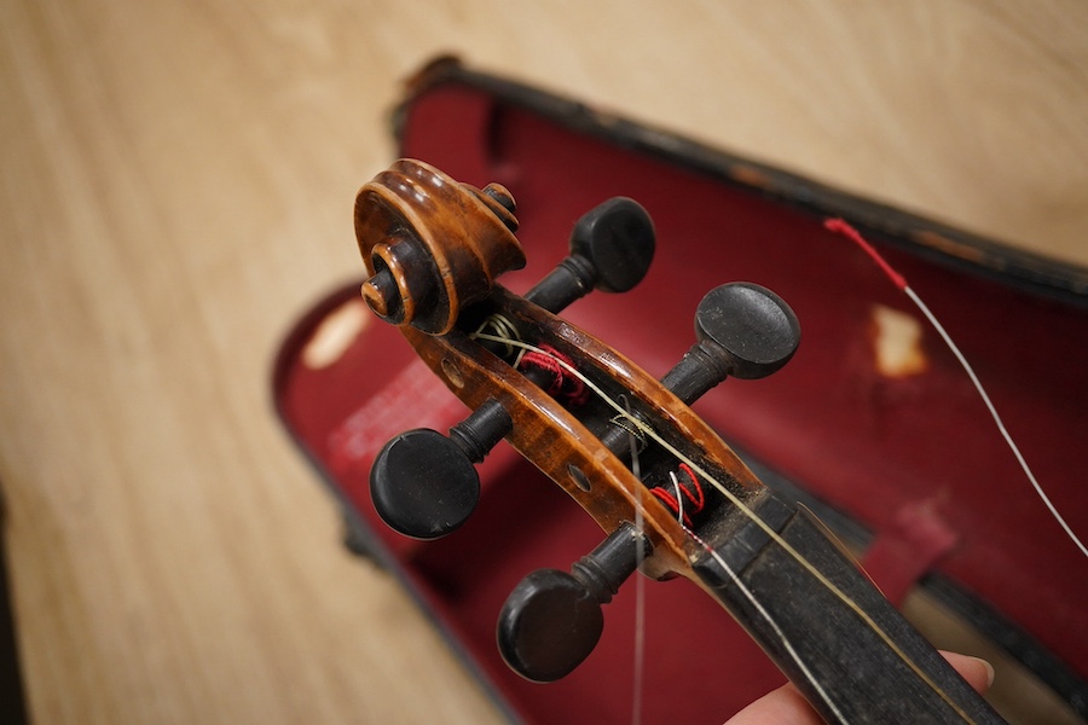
the surface at (x=369, y=402) or the red thread at pixel (x=866, y=248) nearer to camera
Between the red thread at pixel (x=866, y=248) and the surface at (x=369, y=402), the nearer to the camera turns out to be the red thread at pixel (x=866, y=248).
Nearer to camera: the surface at (x=1077, y=610), or the carved scroll volute?
From the camera's viewpoint, the closer of the surface at (x=1077, y=610) and the carved scroll volute is the carved scroll volute.
how far away is the red thread at pixel (x=866, y=248) from the tuning peg at pixel (x=565, y=608)
In the real scene, the tuning peg at pixel (x=565, y=608) and the red thread at pixel (x=866, y=248) are separated by 0.17m, point to point.
How far is the tuning peg at pixel (x=565, y=608) from me, looking through this camera?
From the viewpoint of this photo, the tuning peg at pixel (x=565, y=608) is 0.23m away.
For the log: distance between the carved scroll volute at pixel (x=432, y=244) and the surface at (x=369, y=402)?
Taking depth into account, the carved scroll volute at pixel (x=432, y=244) and the surface at (x=369, y=402) are 0.21m apart.
Find the depth of the surface at (x=398, y=371).
The scene depth at the surface at (x=398, y=371) is 0.44m.
From this vantage point, how far off is the surface at (x=347, y=400)?
From the look of it, the surface at (x=347, y=400) is 0.44m from the camera.
